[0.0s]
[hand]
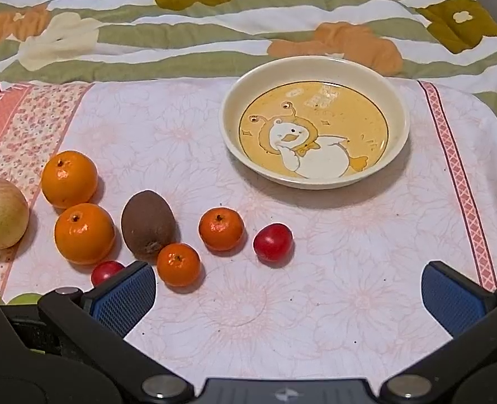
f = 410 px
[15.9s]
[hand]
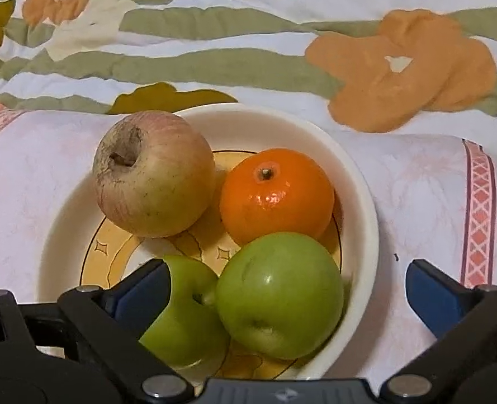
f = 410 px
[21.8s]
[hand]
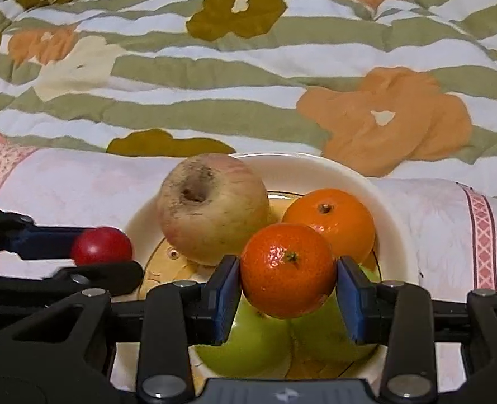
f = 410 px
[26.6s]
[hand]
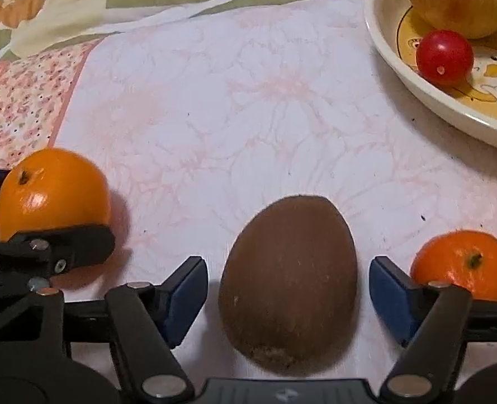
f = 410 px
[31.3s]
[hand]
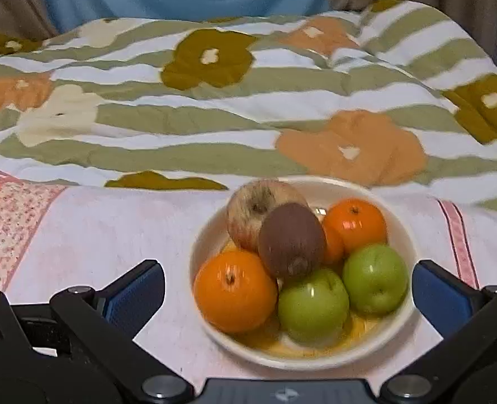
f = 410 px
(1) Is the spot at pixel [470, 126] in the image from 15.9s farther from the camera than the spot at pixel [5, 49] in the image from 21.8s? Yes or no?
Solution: No
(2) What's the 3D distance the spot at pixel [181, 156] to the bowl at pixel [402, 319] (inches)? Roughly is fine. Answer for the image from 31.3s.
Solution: About 24 inches
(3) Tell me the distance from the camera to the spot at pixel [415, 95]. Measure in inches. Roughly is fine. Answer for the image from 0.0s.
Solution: About 19 inches
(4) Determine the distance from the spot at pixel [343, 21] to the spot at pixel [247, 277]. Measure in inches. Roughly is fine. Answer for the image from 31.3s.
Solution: About 44 inches
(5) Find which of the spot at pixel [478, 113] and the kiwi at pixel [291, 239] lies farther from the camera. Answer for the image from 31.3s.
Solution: The spot at pixel [478, 113]
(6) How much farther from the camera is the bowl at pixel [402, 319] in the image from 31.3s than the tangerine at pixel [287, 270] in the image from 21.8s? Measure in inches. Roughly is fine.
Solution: 6 inches
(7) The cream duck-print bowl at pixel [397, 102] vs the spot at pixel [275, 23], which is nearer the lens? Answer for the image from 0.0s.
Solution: The cream duck-print bowl at pixel [397, 102]
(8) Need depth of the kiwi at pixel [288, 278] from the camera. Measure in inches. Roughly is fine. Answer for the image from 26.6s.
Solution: About 5 inches
